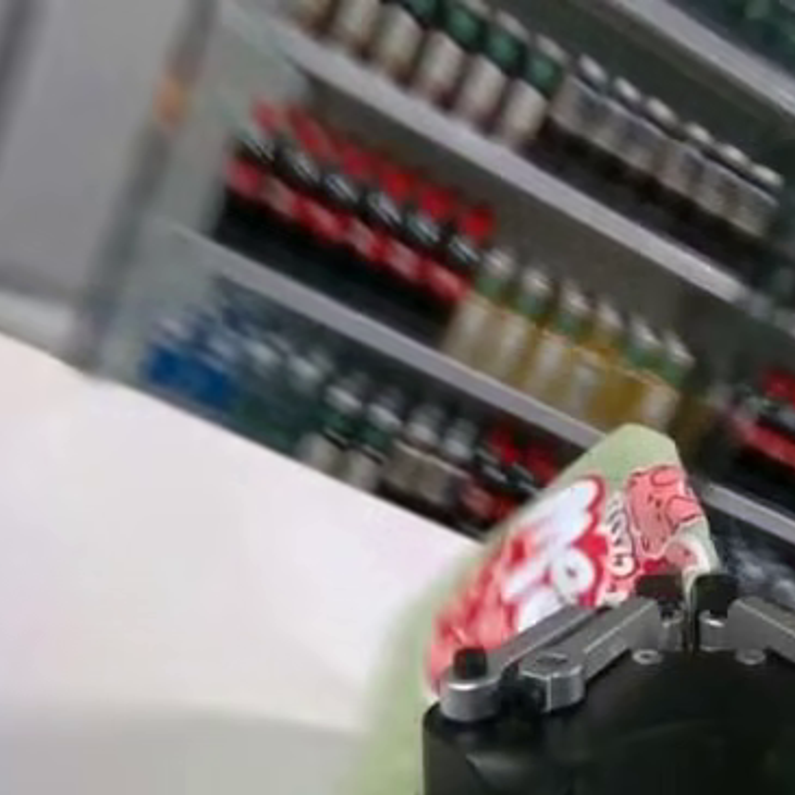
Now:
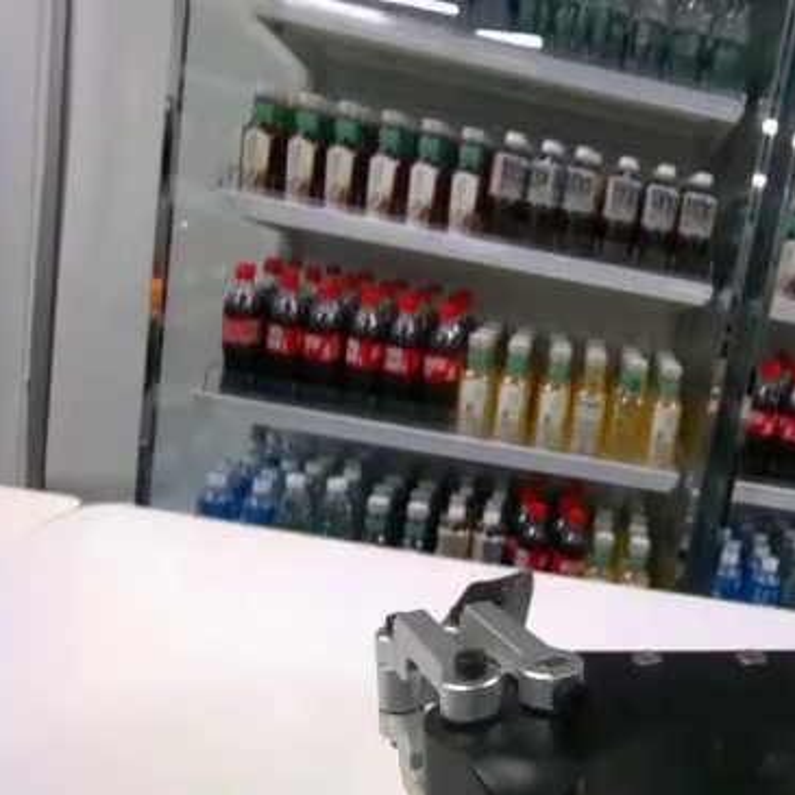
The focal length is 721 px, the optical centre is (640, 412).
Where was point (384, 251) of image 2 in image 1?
[416, 138]
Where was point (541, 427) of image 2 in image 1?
[534, 374]
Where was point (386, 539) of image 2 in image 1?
[345, 439]
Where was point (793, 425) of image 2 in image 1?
[782, 445]
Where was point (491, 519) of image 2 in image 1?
[457, 450]
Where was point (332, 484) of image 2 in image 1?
[296, 365]
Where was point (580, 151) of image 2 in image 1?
[653, 103]
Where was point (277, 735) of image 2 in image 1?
[302, 732]
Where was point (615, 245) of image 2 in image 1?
[661, 212]
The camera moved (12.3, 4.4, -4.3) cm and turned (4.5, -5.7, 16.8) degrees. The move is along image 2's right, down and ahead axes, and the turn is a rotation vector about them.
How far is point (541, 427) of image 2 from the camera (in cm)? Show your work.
Same point in image 1: (534, 374)
Lens distortion: small
With the camera's turn undone = (534, 374) rotated by (-4.5, 5.7, -16.8) degrees = (607, 452)
Parallax in x = 607 - 541 = 66 px
Pixels from centre = 607 - 640 = -33 px
Depth = (focal length × move right - pixels from centre × move ahead) / parallax = (721 × 12.3 - (-33) × (-4.3)) / 66 = (8868.3 - 141.9) / 66 = 8726.4 / 66 = 132.2 cm
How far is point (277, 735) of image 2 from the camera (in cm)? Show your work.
Same point in image 1: (302, 732)
Lens distortion: small
With the camera's turn undone = (302, 732) rotated by (-4.5, 5.7, -16.8) degrees = (487, 865)
Parallax in x = 487 - 277 = 210 px
Pixels from centre = 487 - 640 = -153 px
Depth = (focal length × move right - pixels from centre × move ahead) / parallax = (721 × 12.3 - (-153) × (-4.3)) / 210 = (8868.3 - 657.9) / 210 = 8210.4 / 210 = 39.1 cm
